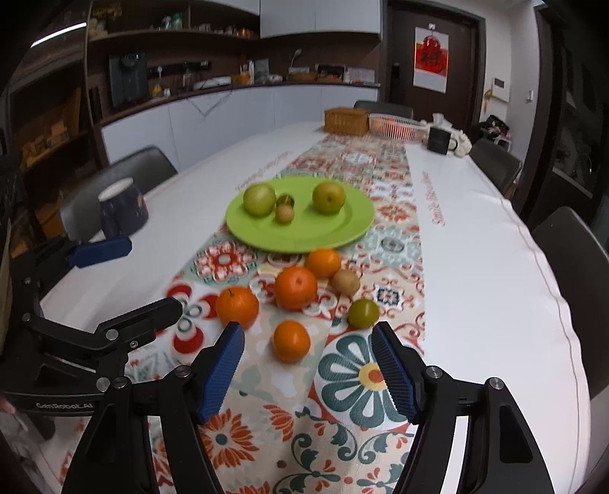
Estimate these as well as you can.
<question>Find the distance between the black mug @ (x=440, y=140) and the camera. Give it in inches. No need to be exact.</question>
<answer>26in</answer>
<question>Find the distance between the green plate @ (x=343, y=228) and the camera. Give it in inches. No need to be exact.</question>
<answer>12in</answer>
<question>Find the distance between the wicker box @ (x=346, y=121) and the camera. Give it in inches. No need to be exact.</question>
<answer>30in</answer>
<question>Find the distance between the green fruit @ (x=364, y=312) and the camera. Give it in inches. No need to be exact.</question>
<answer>8in</answer>
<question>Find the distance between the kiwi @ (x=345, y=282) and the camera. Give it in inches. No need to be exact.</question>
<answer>9in</answer>
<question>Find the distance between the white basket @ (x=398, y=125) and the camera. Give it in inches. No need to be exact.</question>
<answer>29in</answer>
